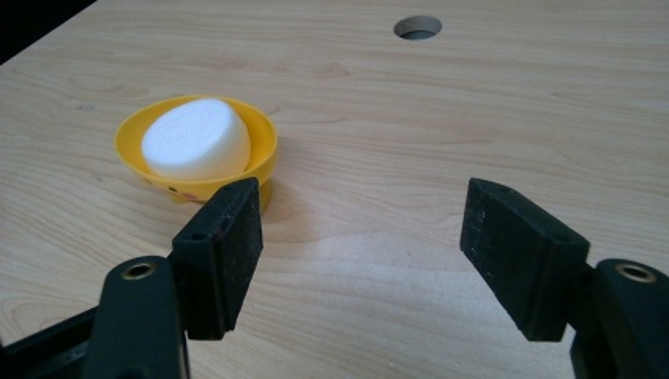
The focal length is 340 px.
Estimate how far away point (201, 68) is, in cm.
38.0
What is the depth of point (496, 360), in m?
0.167
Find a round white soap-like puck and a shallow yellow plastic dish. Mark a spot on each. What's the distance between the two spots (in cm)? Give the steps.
Round white soap-like puck: pixel (196, 144), depth ≈ 20.6 cm
Shallow yellow plastic dish: pixel (185, 191), depth ≈ 20.6 cm
Gap in the image plane ≈ 2.9 cm
Depth gap = 20.6 − 20.6 = 0.0 cm
Total distance = √(gap in the image plane² + depth gap²) = √(2.9² + 0.0²) = 2.9 cm
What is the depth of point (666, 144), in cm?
22.6
